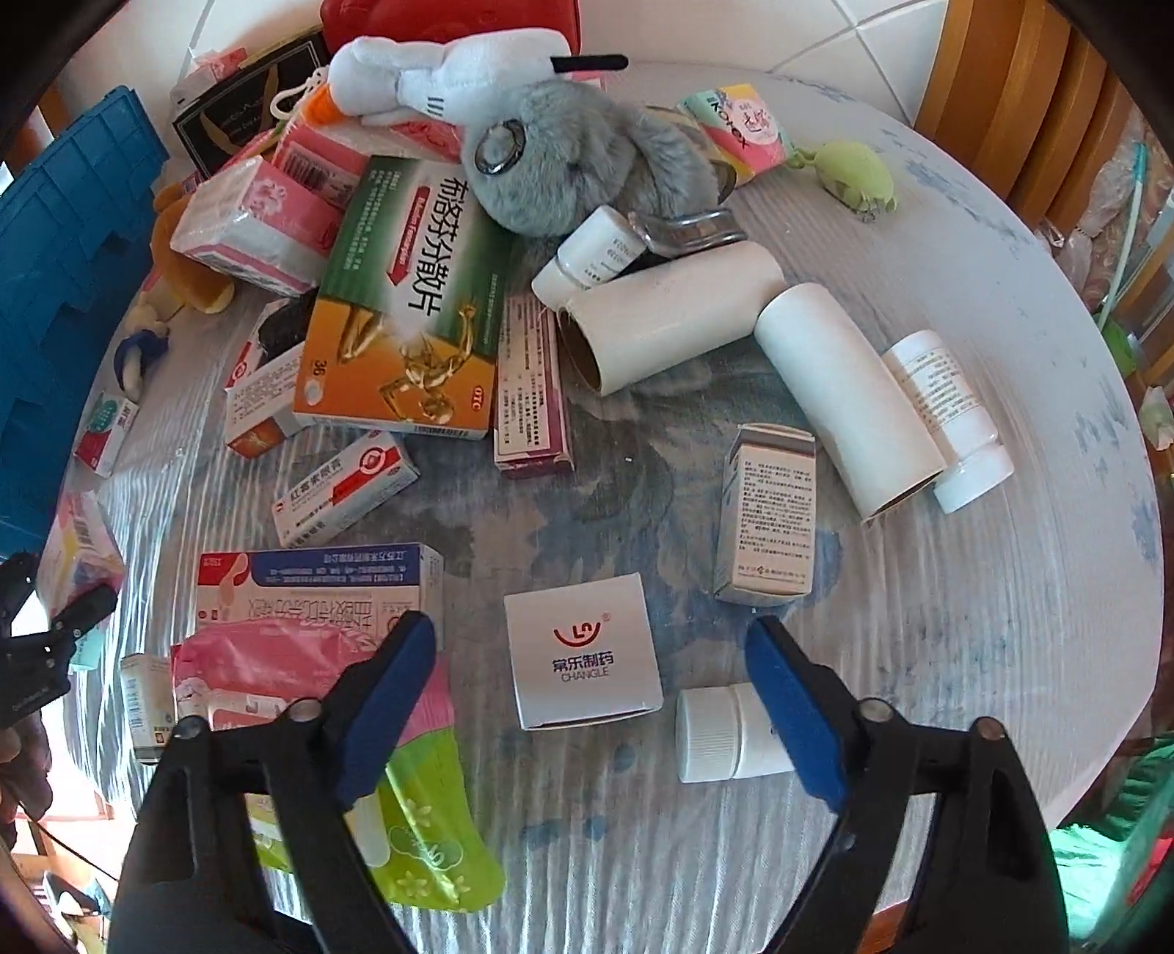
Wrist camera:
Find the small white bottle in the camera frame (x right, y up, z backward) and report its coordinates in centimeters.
(4.3, -7.4, -12.0)

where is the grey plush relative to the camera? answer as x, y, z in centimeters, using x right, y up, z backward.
(-0.3, 13.8, -14.9)

